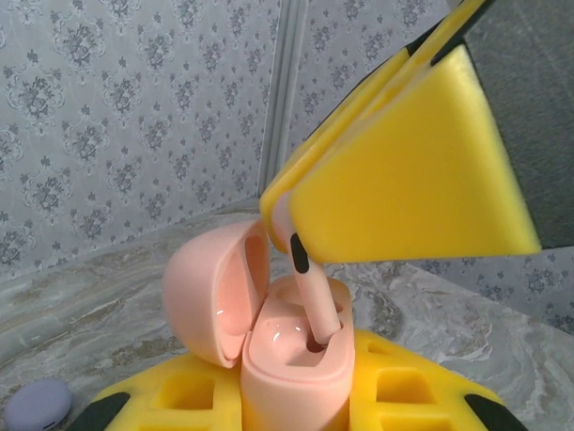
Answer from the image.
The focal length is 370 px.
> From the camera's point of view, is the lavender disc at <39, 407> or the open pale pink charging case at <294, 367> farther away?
The lavender disc.
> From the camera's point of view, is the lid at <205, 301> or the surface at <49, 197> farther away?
The surface at <49, 197>.
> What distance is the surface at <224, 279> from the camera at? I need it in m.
0.070 m.
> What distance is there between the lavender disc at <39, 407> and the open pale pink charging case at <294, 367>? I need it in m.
0.362 m.
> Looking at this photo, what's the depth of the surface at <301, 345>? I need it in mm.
72 mm.
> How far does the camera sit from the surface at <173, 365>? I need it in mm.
70 mm.
